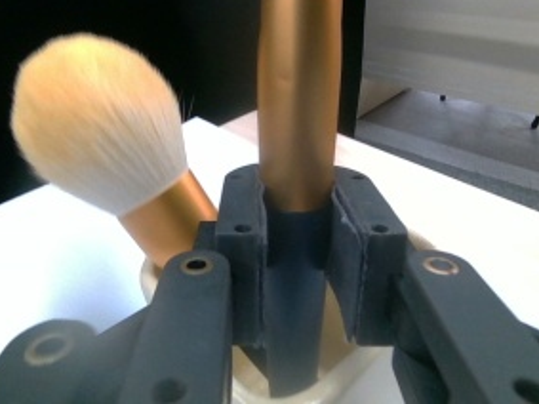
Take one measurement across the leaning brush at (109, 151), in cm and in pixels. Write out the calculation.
Physical size: about 4.1 cm
Endpoints: (77, 195), (163, 81)
Size in pixels = sqrt((163 - 77)^2 + (195 - 81)^2) = 143 px
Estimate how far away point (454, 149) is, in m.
1.540
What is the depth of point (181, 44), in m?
0.753
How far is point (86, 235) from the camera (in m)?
0.335
